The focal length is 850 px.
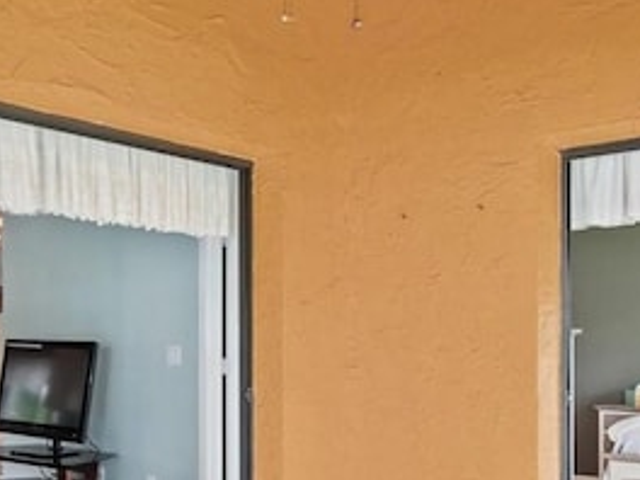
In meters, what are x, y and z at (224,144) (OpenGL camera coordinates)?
(-0.38, 0.37, -3.47)

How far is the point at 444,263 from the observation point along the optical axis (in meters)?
3.49

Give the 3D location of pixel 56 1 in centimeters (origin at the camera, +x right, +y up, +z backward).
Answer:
(-86, 77, -290)

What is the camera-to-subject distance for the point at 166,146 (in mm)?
3358

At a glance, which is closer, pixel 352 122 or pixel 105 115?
pixel 105 115

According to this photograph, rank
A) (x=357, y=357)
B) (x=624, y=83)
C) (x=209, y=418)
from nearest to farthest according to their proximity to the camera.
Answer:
(x=624, y=83) → (x=357, y=357) → (x=209, y=418)

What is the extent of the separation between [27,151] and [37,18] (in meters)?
0.49

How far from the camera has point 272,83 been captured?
12.0 ft

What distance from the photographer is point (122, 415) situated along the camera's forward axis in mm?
5043

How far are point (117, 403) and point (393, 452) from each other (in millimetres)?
2162

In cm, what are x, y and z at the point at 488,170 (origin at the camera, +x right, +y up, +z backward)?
(66, 26, -338)

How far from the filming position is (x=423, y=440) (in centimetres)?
349

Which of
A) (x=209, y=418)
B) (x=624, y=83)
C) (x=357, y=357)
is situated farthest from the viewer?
(x=209, y=418)

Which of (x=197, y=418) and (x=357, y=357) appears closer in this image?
(x=357, y=357)

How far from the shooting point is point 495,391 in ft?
10.8

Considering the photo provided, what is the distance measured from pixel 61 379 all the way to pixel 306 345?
1.97 meters

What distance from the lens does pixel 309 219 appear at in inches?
146

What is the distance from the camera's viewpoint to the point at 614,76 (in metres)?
3.07

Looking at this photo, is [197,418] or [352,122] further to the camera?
[197,418]

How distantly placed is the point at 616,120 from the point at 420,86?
863 millimetres

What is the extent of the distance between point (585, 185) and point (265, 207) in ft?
4.52

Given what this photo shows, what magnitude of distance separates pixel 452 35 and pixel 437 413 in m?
1.53

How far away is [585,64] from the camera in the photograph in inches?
124
